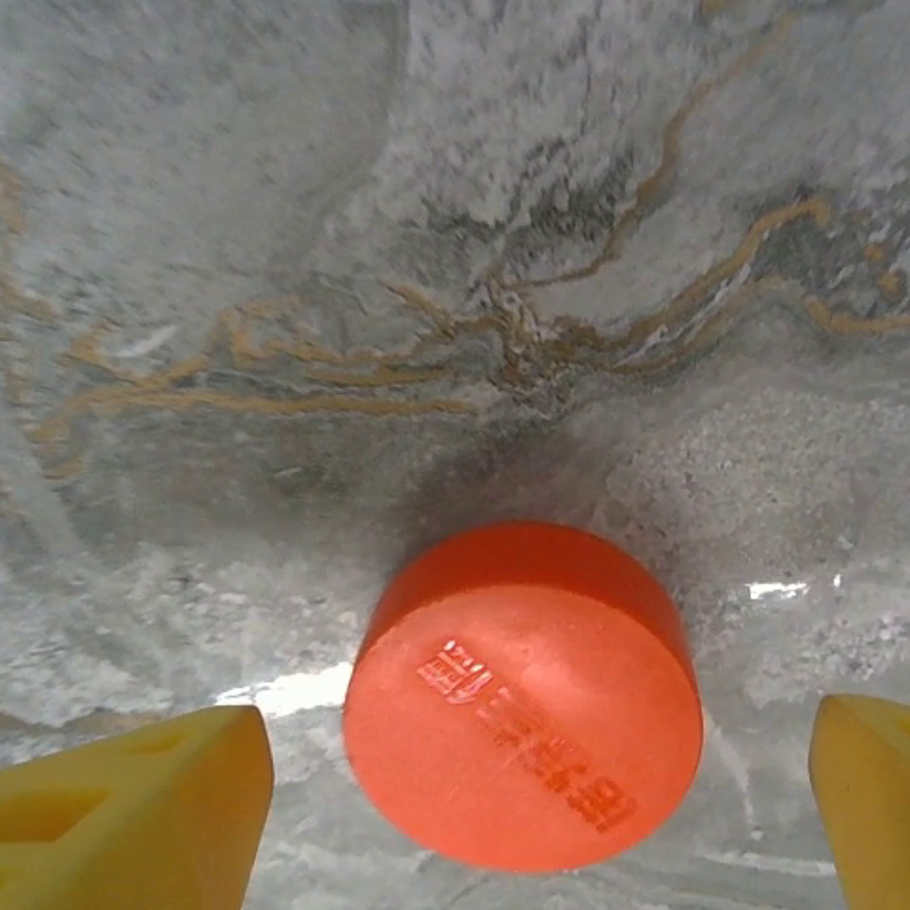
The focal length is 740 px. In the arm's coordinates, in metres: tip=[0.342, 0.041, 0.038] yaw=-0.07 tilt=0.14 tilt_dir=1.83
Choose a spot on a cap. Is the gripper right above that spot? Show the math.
Cap: pixel (522, 698)
Going straight down, the gripper lands at: (543, 700)
Gap right in the picture ≈ -0.002 m
Gap up in the picture ≈ 0.001 m
Picture right, in the arm's axes = (cos(yaw), sin(yaw)) = (cos(-0.07), sin(-0.07)) = (0.998, -0.070)
Picture up, in the arm's axes = (-sin(yaw), cos(yaw)) = (0.070, 0.998)
Move = gap right · picture right + gap up · picture up = -0.002 · (0.998, -0.070) + 0.001 · (0.070, 0.998) = (-0.002, 0.001) m
Target = tip + move = (0.342, 0.041) + (-0.002, 0.001) = (0.340, 0.042) m
Length of the move = √((-0.002)² + 0.001²) = 0.002 m
Lined up (within 0.02 m)? 0.002 < 0.02, so yes
